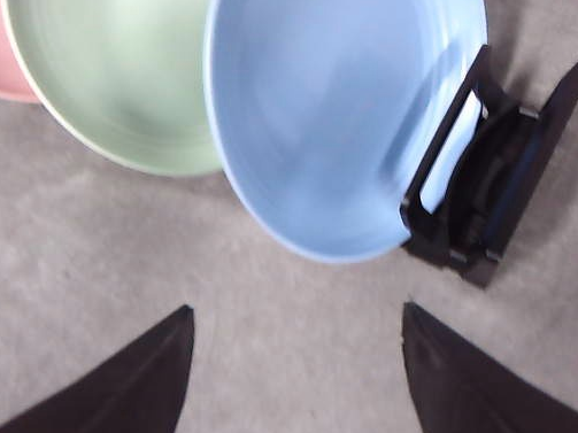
Prompt: So how far away from us is pixel (433, 106) in this picture? Tell me briefly.
Response: About 32.0 centimeters from the camera.

Prompt: So how far away from us is pixel (75, 417) in this picture? Tell me briefly.
Response: About 7.8 centimeters from the camera.

Prompt: So how far away from us is pixel (307, 356) in this picture? Tell me briefly.
Response: About 33.2 centimeters from the camera.

